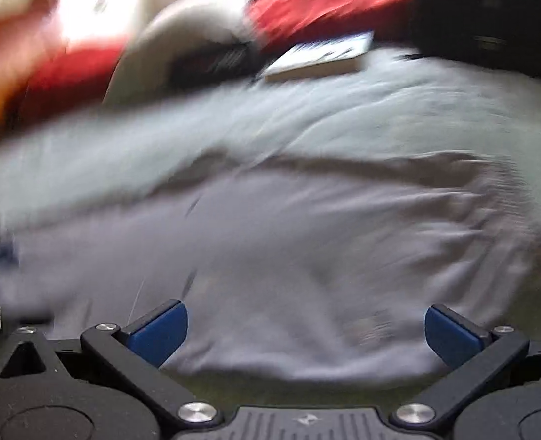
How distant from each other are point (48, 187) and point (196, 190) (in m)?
0.307

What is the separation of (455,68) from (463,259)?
0.463 m

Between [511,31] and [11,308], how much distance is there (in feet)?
2.482

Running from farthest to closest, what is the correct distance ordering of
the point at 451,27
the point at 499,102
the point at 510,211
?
the point at 451,27
the point at 499,102
the point at 510,211

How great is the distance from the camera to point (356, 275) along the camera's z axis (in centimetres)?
20.8

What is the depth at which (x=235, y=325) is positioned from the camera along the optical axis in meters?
0.202

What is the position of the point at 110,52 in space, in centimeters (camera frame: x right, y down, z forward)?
(-59.3, -60.0, 116.5)

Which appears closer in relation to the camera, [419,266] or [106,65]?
[419,266]

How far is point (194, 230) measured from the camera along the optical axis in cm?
27.9

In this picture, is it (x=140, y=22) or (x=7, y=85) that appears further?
(x=140, y=22)

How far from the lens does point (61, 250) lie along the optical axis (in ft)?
0.992

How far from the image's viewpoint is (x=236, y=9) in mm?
855

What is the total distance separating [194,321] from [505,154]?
285mm

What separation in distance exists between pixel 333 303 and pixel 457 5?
0.614 meters

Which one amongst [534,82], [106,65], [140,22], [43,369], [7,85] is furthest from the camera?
[140,22]

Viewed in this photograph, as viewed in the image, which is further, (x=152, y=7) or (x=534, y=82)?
(x=152, y=7)

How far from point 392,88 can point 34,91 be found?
119.4 cm

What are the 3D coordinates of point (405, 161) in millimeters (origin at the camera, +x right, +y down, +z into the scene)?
(104, -46, 274)

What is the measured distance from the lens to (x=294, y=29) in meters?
0.837

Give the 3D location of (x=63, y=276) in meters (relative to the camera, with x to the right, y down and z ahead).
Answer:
(-0.173, 0.046, 0.273)

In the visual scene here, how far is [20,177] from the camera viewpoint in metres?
0.580

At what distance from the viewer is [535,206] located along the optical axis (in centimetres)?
21.7

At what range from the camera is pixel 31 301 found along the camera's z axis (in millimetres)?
259
